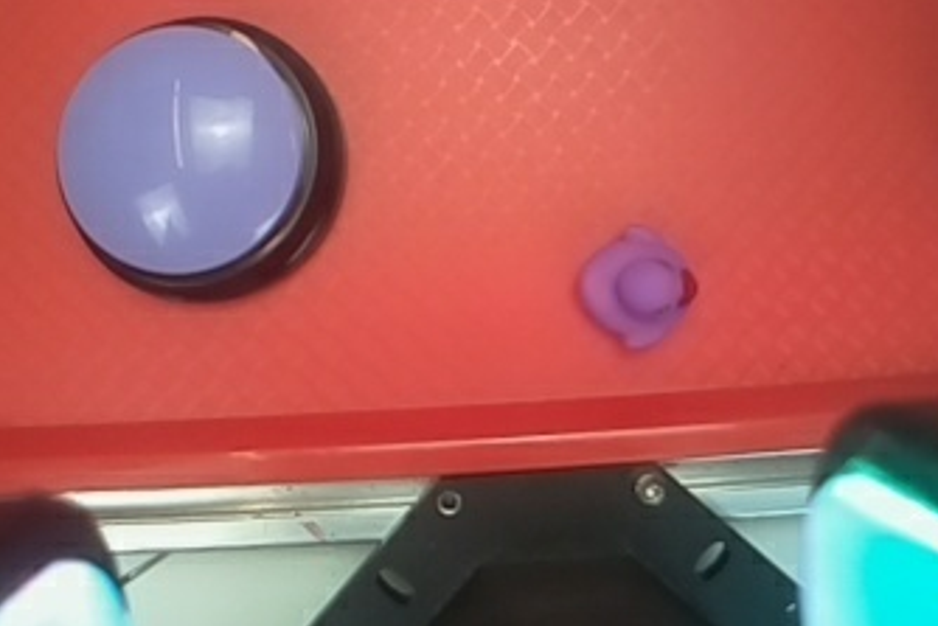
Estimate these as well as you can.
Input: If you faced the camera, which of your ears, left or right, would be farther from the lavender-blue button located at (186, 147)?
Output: left
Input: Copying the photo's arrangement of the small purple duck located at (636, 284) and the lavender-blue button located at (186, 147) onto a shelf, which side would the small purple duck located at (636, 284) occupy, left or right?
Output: right
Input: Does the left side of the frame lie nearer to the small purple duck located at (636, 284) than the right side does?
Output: no
